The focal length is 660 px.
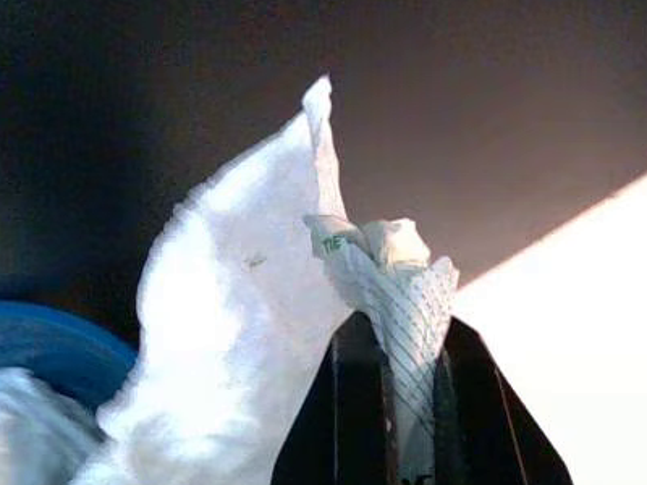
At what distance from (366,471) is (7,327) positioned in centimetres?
52.2

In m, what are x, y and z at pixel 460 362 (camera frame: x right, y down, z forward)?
(0.017, 0.015, 0.082)

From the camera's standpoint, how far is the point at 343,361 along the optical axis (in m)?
0.09

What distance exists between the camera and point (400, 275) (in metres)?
0.09

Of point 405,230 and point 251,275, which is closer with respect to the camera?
point 405,230

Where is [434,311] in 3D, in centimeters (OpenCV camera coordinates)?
(1.5, 0.9, 8.6)

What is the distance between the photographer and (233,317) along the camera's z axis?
0.14m

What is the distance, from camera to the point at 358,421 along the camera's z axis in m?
0.08

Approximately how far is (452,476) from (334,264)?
3.5cm

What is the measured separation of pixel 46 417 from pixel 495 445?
0.61m

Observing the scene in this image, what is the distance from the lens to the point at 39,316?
20.14 inches

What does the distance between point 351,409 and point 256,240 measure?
0.221ft

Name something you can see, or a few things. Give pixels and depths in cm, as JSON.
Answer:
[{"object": "crumpled white paper wrapper", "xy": [240, 346], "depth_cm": 14.2}]

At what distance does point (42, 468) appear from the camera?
59.8 cm

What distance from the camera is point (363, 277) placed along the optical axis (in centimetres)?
9.2

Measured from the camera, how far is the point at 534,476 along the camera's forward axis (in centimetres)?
7.2
